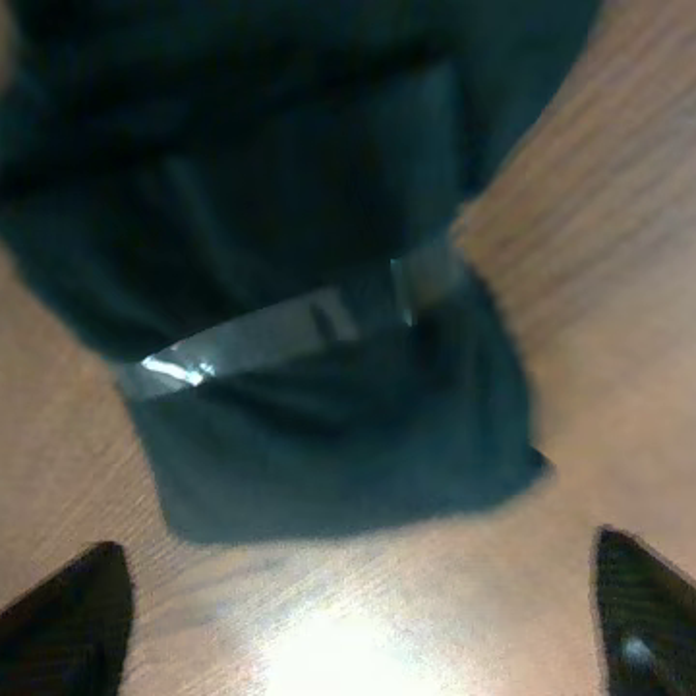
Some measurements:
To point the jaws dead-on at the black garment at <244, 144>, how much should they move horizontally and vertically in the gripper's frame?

2.2cm to the left, then 5.3cm up.

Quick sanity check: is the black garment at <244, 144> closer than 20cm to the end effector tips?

Yes.

